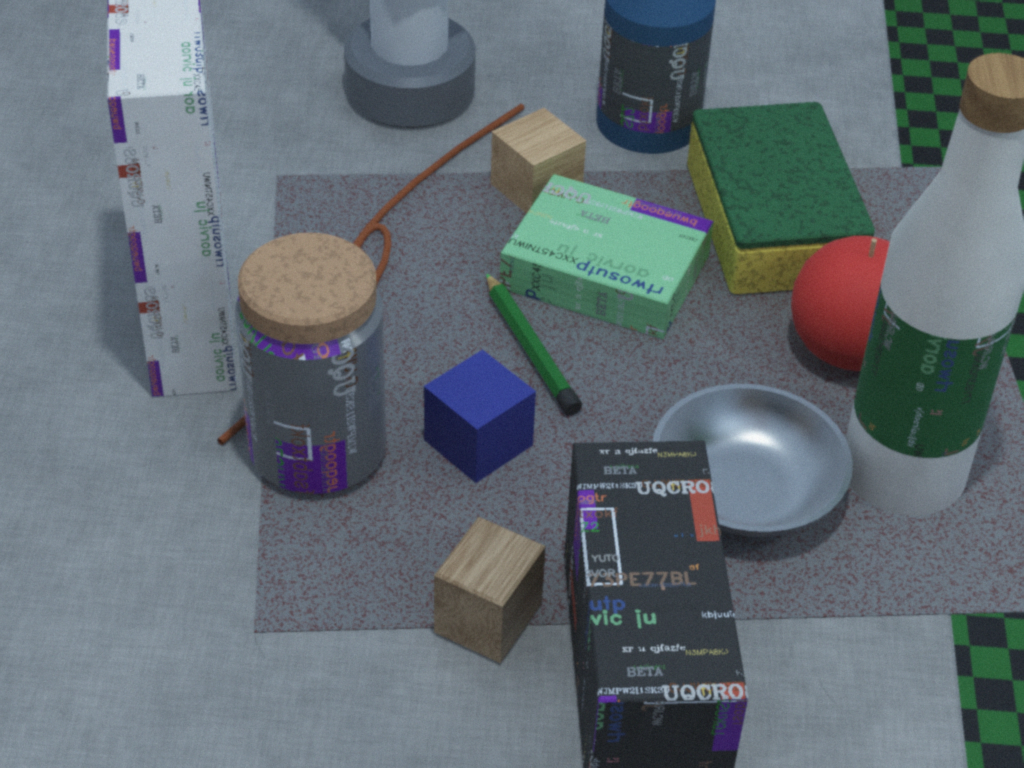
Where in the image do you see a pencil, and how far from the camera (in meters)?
[534,348], 0.951 meters

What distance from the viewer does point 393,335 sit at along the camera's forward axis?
96.9 centimetres

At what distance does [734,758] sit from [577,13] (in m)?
0.573

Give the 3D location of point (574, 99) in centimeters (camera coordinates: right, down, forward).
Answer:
(3.7, -16.7, 111.5)

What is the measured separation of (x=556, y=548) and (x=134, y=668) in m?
0.197

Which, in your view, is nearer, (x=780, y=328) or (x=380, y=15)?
(x=780, y=328)

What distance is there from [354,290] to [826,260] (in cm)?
24.8

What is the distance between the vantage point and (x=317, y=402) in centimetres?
84.1

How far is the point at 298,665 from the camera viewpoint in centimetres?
82.3

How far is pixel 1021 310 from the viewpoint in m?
2.302

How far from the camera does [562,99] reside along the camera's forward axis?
111.5 centimetres

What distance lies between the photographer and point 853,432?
0.889m

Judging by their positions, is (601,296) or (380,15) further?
(380,15)

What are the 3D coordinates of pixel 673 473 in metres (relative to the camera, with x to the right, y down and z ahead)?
(0.068, 0.038, 0.801)

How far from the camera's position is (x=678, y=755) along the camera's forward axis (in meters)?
0.747

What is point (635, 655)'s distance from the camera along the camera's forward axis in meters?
0.734

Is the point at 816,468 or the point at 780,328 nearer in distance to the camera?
the point at 816,468

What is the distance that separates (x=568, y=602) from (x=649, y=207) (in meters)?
0.253

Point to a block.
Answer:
[479, 415]
